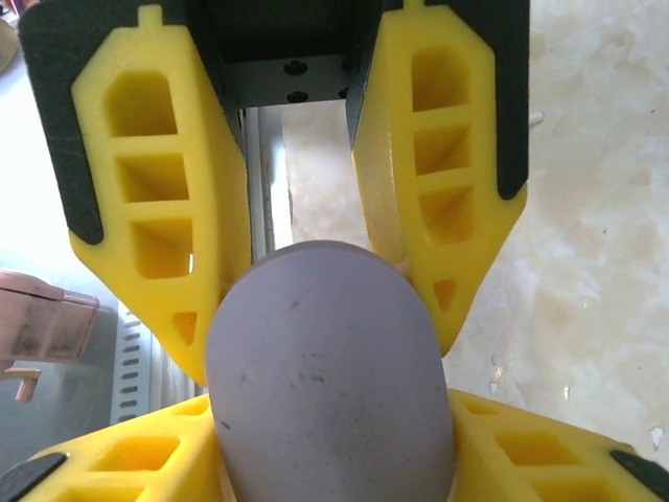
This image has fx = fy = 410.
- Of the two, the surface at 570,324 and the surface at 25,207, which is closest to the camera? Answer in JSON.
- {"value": "surface at 570,324"}
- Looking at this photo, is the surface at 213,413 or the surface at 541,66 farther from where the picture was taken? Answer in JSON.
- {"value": "surface at 541,66"}
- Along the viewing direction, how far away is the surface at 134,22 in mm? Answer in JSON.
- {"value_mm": 63}
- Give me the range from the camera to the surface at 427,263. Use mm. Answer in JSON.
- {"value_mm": 75}
